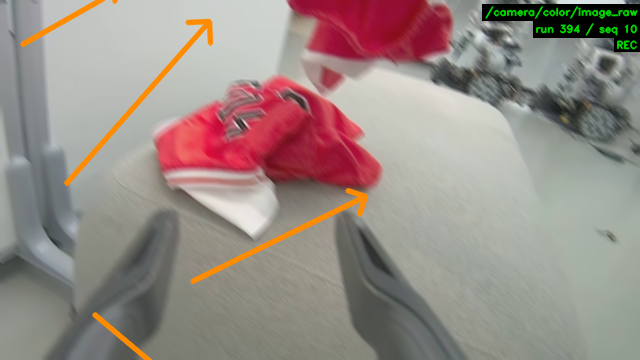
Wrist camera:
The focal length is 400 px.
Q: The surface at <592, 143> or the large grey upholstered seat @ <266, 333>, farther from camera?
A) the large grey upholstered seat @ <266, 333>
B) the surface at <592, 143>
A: B) the surface at <592, 143>
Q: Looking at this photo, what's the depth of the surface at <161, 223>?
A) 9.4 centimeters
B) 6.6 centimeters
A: A) 9.4 centimeters
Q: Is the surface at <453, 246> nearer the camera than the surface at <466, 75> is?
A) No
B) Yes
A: B) Yes
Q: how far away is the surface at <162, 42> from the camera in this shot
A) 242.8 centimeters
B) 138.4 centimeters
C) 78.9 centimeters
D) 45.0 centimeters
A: C) 78.9 centimeters
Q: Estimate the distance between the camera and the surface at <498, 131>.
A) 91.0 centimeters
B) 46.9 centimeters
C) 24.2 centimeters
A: A) 91.0 centimeters
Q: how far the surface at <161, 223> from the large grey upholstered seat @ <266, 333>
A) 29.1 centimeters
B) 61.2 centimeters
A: A) 29.1 centimeters
